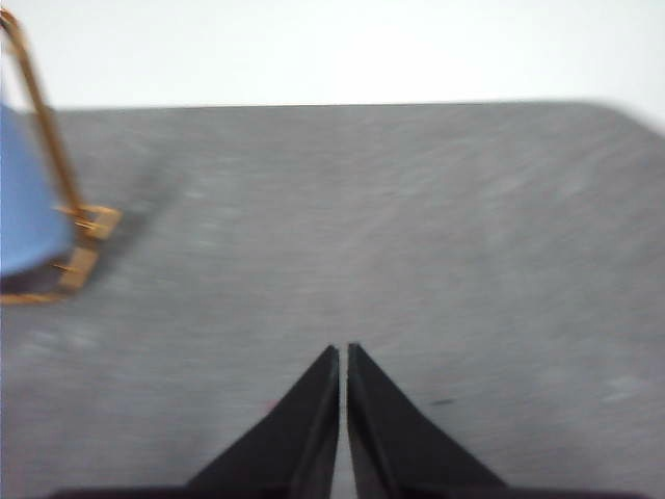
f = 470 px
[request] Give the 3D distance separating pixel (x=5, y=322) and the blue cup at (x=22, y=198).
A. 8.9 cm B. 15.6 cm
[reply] A.
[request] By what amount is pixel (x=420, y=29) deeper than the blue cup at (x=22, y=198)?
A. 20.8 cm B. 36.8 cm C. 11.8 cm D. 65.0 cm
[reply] B.
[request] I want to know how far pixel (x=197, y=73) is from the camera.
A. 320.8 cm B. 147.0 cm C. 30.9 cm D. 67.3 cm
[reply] D.
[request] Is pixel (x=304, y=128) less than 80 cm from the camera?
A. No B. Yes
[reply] B.
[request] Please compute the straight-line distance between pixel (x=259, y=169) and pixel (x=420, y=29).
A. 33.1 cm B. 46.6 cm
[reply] A.
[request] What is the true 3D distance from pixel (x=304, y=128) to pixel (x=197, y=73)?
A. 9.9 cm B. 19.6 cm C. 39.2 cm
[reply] B.
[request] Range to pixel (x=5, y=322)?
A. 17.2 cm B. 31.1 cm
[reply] B.
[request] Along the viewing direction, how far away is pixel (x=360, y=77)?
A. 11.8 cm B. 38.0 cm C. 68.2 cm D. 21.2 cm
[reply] C.
